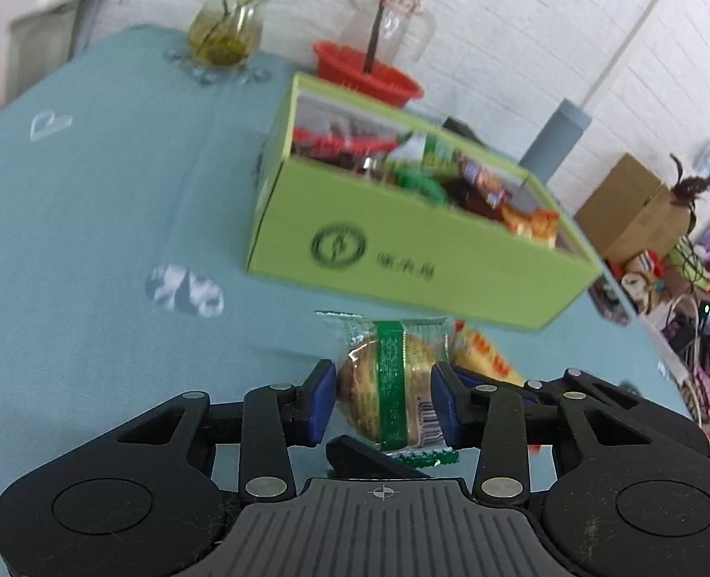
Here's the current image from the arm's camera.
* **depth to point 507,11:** 56.2 centimetres
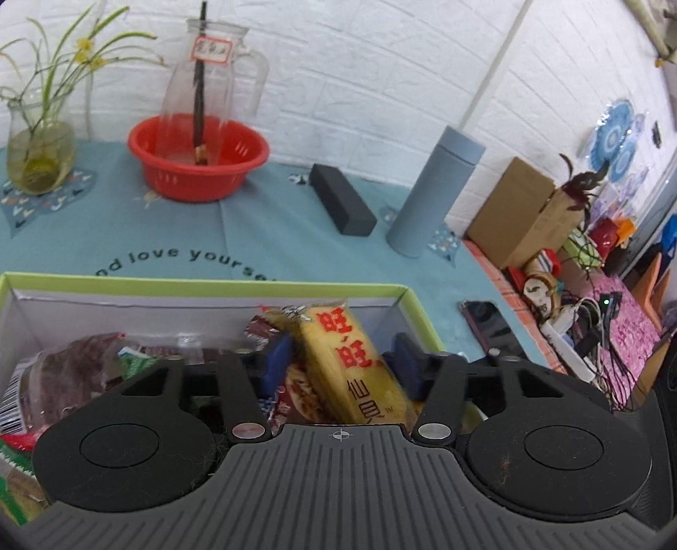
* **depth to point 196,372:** 8.5 centimetres
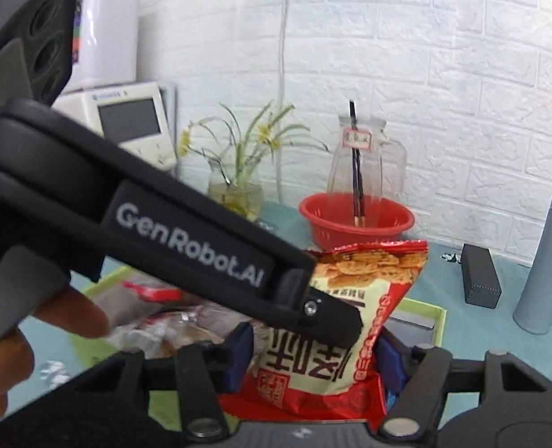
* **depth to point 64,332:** 32.6 centimetres
